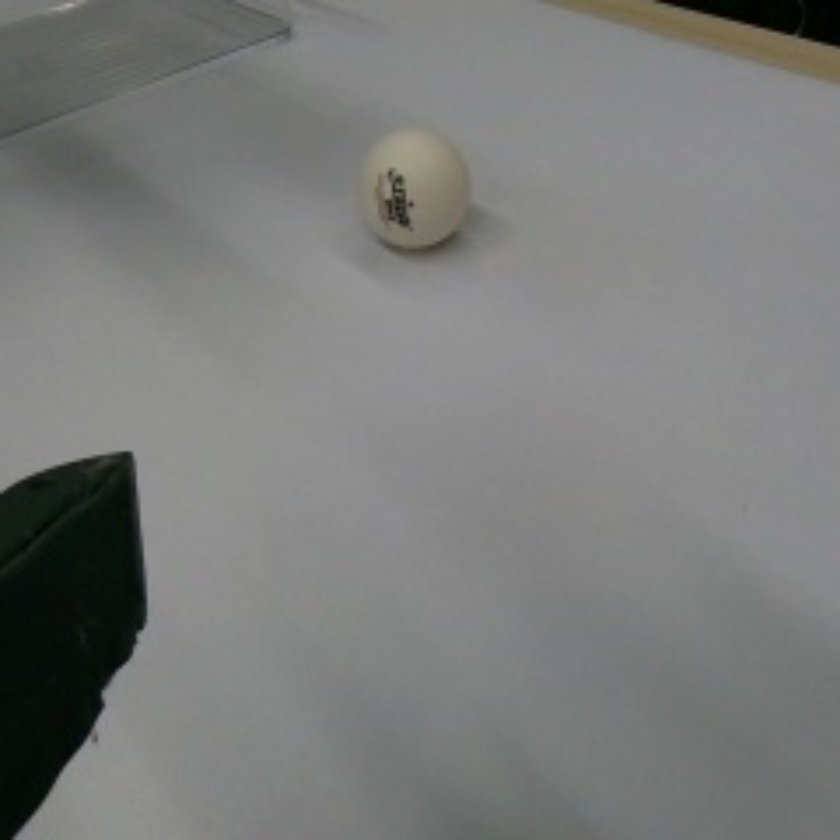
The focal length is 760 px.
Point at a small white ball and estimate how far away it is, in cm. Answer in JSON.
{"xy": [414, 183], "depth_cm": 25.1}
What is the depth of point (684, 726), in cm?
15.7
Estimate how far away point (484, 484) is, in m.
0.203
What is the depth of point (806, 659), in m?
0.165
